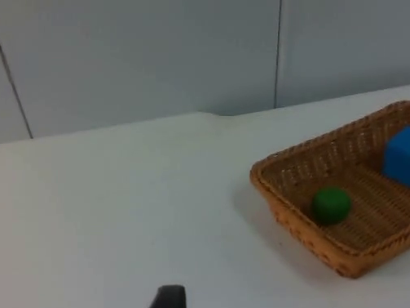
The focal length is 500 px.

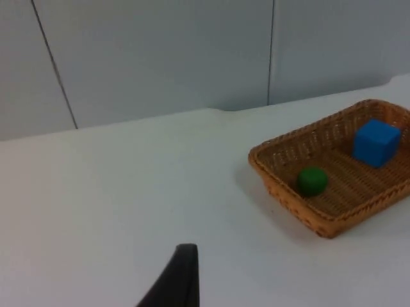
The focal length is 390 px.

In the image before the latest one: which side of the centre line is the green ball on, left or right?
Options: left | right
right
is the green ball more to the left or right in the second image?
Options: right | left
right
